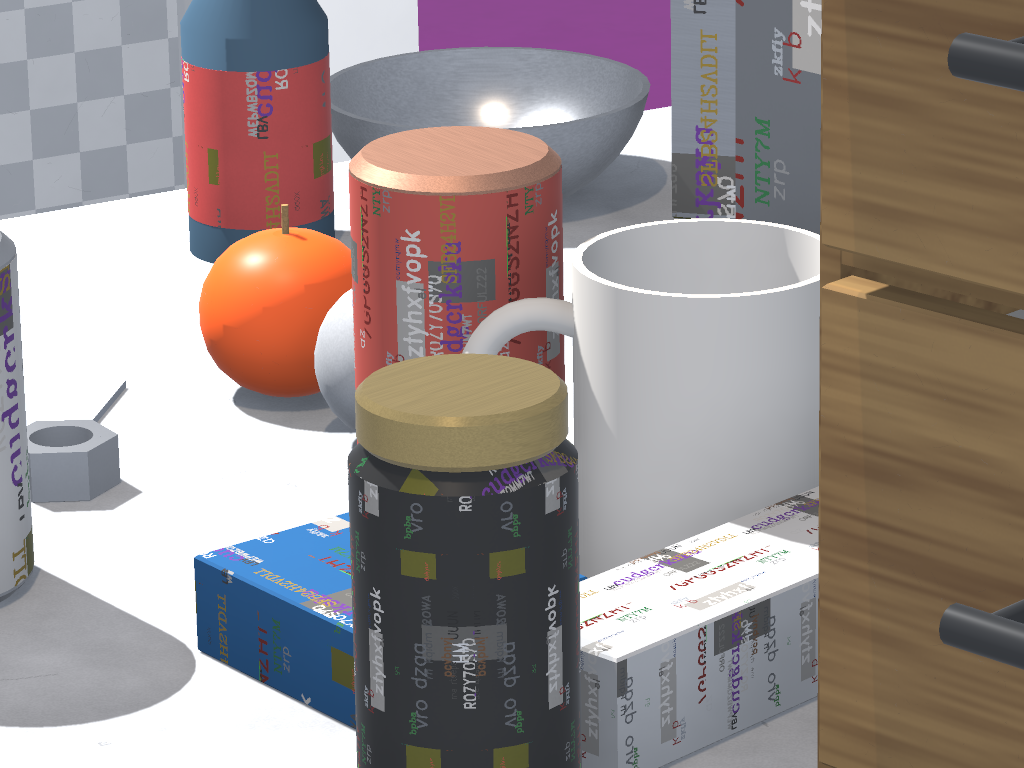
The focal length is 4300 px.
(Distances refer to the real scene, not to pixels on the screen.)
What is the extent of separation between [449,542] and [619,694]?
87 millimetres

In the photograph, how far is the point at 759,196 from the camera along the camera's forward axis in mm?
1353

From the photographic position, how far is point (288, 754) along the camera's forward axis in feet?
3.920

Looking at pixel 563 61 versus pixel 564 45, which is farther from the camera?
pixel 564 45

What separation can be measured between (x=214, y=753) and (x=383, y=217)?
19.7cm

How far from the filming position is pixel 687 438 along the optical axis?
4.159 feet

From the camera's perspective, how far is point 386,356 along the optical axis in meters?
1.326

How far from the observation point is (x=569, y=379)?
1.501m

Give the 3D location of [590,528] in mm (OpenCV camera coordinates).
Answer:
(24, 44, 1300)

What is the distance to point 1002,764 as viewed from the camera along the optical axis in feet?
3.655

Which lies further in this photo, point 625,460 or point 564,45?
point 564,45

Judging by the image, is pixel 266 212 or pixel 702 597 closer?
pixel 702 597

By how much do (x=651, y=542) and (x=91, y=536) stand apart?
192 mm

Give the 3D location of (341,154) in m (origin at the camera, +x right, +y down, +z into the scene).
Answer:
(-0.129, -0.174, 3.251)

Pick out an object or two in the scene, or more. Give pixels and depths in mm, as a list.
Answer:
- jar (465, 566): 1102 mm
- mug (683, 377): 1262 mm

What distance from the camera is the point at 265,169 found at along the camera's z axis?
1621 millimetres

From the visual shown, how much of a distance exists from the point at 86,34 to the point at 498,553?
198.3 centimetres

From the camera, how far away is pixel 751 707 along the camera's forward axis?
3.952 ft
